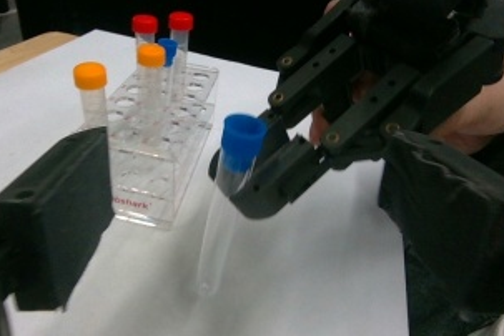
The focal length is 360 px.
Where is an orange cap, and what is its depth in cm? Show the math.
Pixel: (88, 72)
Edge pixels: (74, 75), (105, 75)
Span in the image = 105 − 74 = 31 px
Actual span ≈ 2.0 cm
Distance = focal length × actual span / span in the image = 360 × 2.0 / 31 = 23.2 cm
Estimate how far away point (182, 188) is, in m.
0.320
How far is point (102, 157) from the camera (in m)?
0.097
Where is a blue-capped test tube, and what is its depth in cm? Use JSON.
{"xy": [245, 128], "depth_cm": 14.5}
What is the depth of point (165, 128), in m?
0.281
